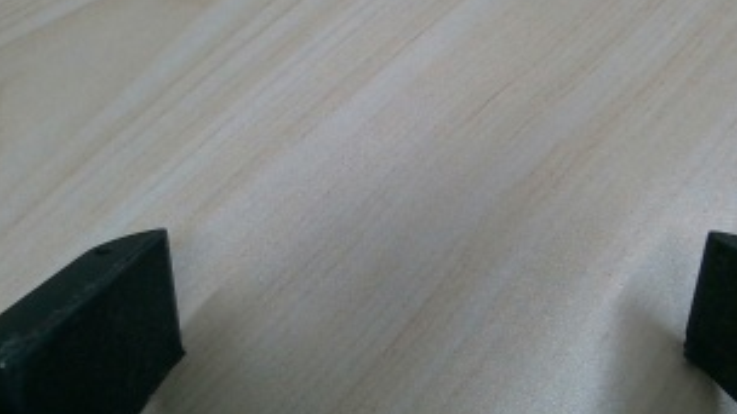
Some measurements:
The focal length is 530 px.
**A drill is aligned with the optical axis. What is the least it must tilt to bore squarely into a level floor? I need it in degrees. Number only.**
27

